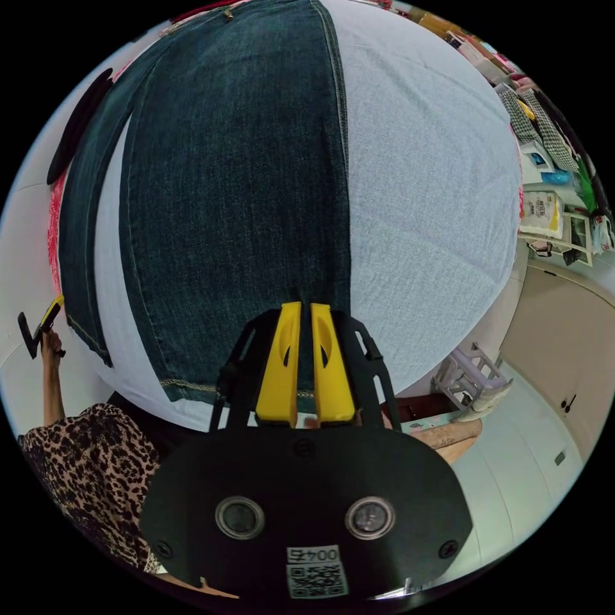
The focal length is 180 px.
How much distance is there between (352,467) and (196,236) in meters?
0.20

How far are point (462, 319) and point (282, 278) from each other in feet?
0.70

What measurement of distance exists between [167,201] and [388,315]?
0.26 meters

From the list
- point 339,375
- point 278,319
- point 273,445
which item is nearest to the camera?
point 273,445

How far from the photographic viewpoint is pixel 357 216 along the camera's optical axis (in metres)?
0.14

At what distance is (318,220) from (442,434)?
1513 mm

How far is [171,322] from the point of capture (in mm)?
175

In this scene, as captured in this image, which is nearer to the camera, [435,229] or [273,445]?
[273,445]

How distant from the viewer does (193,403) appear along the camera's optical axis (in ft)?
0.77

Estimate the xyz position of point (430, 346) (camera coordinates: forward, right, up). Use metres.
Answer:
(0.180, 0.149, -0.038)

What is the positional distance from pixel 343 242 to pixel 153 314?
0.23m

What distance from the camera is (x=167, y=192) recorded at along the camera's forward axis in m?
0.12

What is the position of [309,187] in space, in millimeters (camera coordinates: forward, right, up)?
(124, 3, 105)

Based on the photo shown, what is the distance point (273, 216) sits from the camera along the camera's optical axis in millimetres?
134

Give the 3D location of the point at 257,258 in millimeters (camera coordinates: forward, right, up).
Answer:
(148, -43, 50)

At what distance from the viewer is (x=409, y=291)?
157mm

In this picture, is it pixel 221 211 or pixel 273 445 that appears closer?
pixel 273 445

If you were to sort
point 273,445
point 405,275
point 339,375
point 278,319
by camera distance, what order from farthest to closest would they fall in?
point 405,275 → point 278,319 → point 339,375 → point 273,445

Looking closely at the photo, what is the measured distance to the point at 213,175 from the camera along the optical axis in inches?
4.69

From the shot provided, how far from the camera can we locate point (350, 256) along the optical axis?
0.14 meters

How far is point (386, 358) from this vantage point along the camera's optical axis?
18.8cm

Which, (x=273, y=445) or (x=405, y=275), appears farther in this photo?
(x=405, y=275)

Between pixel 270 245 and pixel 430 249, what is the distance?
0.495 feet
